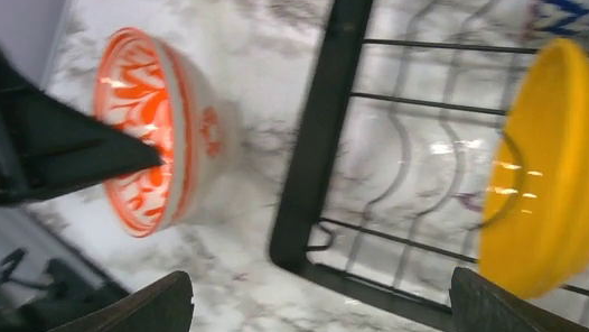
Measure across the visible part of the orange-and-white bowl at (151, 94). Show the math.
True size ≈ 9.4 cm
Edge pixels: (150, 36), (176, 221)
Apparent size = √((176 - 150)² + (221 - 36)²) = 187 px
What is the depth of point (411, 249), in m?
0.305
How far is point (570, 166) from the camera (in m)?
0.148
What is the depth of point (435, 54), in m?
0.303
